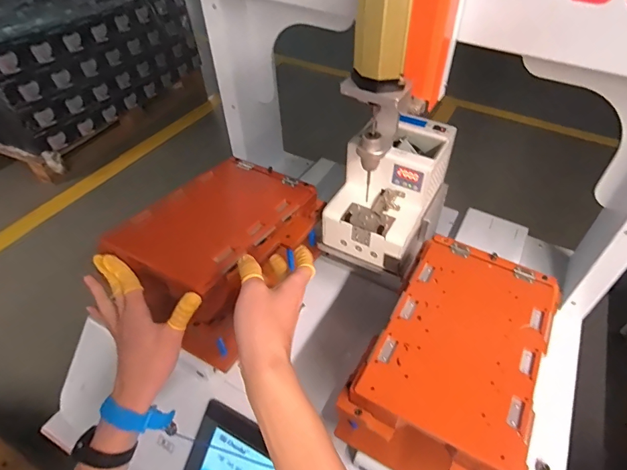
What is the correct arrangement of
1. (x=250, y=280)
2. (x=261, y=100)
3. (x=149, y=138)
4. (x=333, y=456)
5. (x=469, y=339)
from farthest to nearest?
(x=149, y=138) → (x=261, y=100) → (x=469, y=339) → (x=250, y=280) → (x=333, y=456)

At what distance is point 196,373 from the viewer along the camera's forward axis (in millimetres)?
580

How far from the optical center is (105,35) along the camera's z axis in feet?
6.442

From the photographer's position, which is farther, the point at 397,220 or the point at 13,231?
the point at 13,231

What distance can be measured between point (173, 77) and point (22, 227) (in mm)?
1111

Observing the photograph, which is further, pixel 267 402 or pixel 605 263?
pixel 605 263

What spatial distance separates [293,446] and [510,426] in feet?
0.682

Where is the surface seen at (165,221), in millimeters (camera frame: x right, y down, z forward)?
(-181, -17, 506)

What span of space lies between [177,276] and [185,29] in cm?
239.0

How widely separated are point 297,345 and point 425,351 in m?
0.247

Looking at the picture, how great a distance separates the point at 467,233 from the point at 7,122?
1998 millimetres

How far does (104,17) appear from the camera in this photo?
1942 millimetres

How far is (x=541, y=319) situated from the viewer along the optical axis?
42.8 cm

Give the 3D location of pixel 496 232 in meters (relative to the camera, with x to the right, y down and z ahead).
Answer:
(0.348, -0.004, 0.711)

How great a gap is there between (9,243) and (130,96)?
0.911m

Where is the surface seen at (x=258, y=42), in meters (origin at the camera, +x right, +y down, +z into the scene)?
(-0.087, -0.311, 0.645)

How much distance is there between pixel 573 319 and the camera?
1.953ft

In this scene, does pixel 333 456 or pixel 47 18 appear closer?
pixel 333 456

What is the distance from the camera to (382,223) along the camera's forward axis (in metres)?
0.552

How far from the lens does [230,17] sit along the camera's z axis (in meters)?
0.615

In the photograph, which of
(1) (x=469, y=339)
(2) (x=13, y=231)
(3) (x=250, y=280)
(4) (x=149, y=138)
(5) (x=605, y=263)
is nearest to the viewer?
(3) (x=250, y=280)

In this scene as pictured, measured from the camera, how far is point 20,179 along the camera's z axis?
6.647 ft

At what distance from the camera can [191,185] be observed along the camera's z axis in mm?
576
